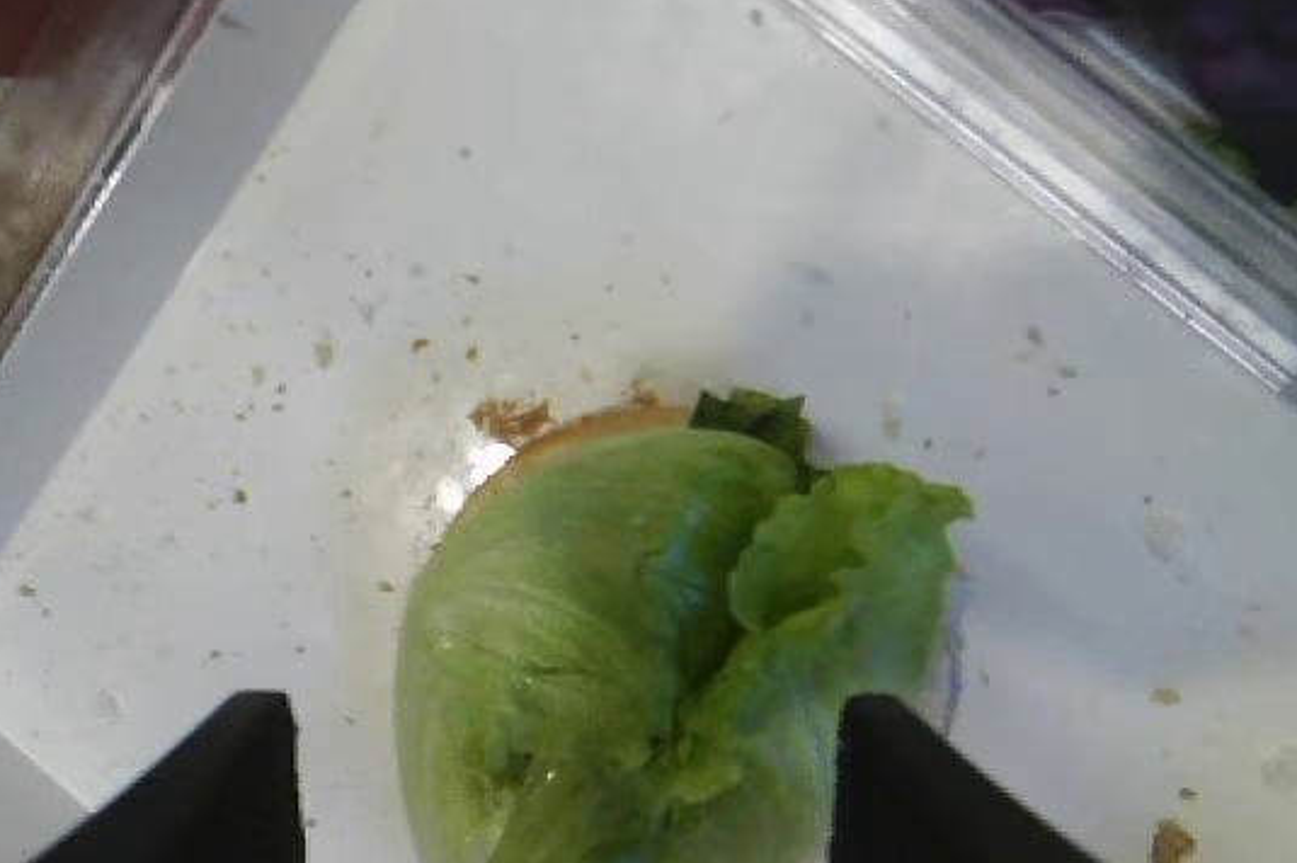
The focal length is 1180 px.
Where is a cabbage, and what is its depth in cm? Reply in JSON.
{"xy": [646, 626], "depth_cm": 17.1}
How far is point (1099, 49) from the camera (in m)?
0.183
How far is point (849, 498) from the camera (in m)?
0.170
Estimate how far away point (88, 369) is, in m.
0.228
